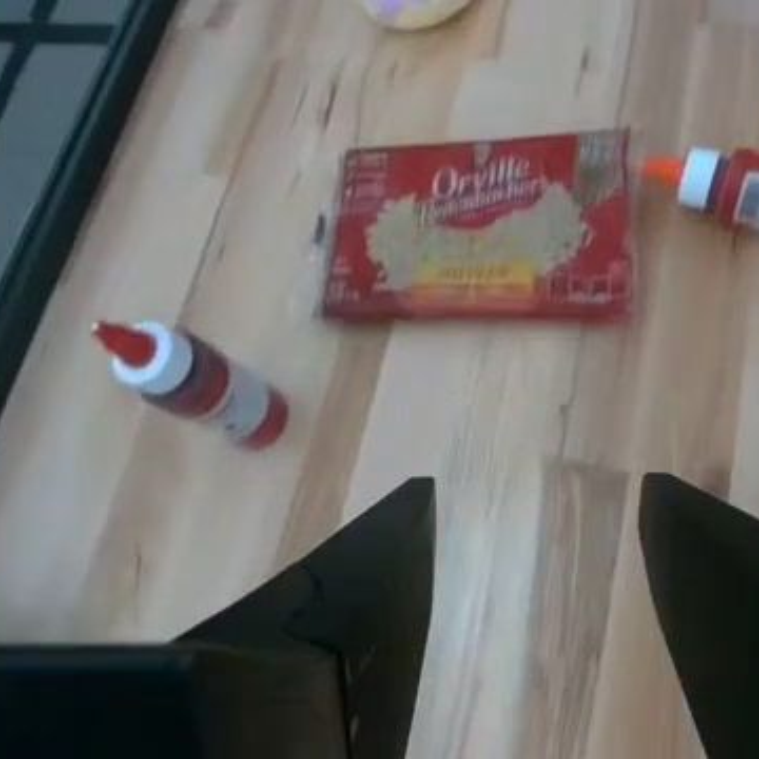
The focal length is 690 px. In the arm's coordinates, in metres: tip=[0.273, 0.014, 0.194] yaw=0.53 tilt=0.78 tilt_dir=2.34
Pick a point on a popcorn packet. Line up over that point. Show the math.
Popcorn packet: at (479, 226)
Going straight down, the gripper lands at: (615, 613)
Offset right in the picture ≈ -0.054 m
Offset up in the picture ≈ 0.189 m
Picture right, in the arm's axes = (cos(yaw), sin(yaw)) = (cos(0.53), sin(0.53)) = (0.863, 0.506)
Picture up, in the arm's axes = (-sin(yaw), cos(yaw)) = (-0.506, 0.863)
Move = offset right · picture right + offset up · picture up = -0.054 · (0.863, 0.506) + 0.189 · (-0.506, 0.863) = (-0.142, 0.136) m
Target = tip + move = (0.273, 0.014) + (-0.142, 0.136) = (0.131, 0.150) m
Distance to move = √((-0.142)² + 0.136²) = 0.197 m
Lined up to begin with (within 0.02 m)? 0.197 ≥ 0.02, so no
